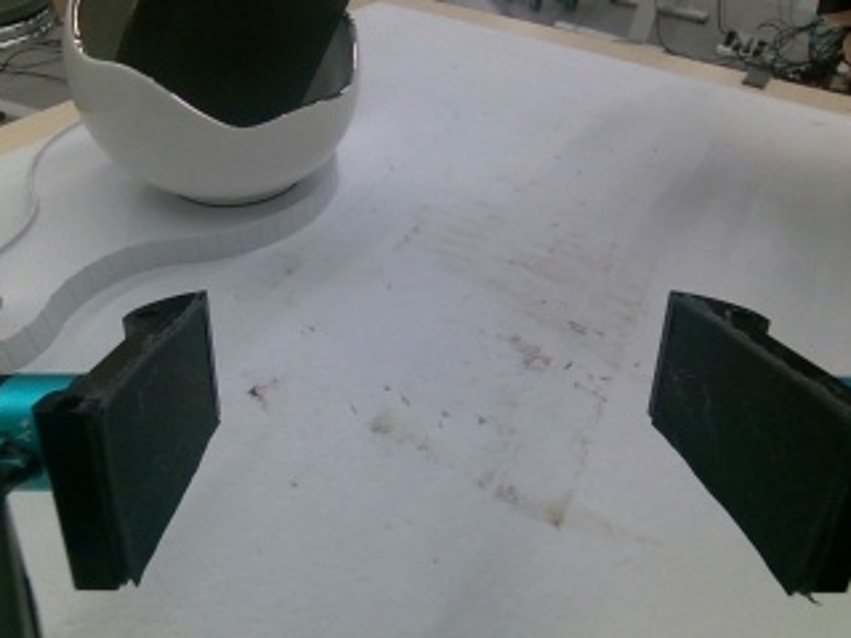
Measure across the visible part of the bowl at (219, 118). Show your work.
True size ~ 12.3 cm
Opposite edges: (75, 102), (355, 102)
Apparent size = 355 - 75 = 280 px
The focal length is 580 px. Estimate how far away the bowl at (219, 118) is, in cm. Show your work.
Depth = focal length * true size / apparent size = 580 * 12.3 / 280 = 25.5 cm
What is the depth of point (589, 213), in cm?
33.7
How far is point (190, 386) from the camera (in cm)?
9.6
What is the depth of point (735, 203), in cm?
35.6
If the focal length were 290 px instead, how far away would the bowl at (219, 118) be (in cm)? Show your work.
Depth = focal length * true size / apparent size = 290 * 12.3 / 280 = 12.7 cm
